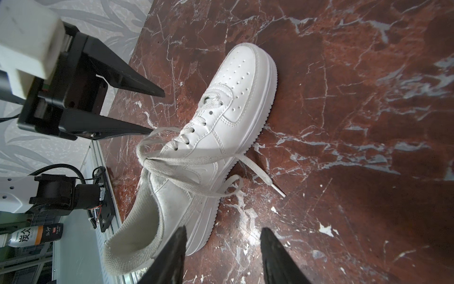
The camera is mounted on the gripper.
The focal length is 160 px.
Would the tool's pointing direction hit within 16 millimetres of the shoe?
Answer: No.
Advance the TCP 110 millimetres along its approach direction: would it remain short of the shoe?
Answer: No.
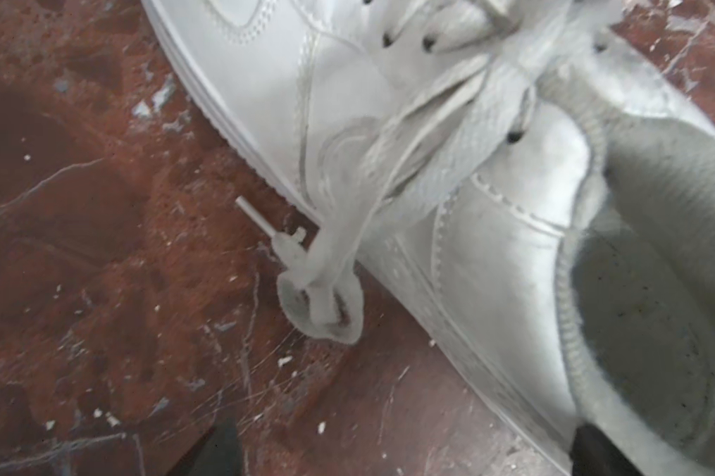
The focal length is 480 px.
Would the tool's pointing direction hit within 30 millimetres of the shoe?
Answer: No.
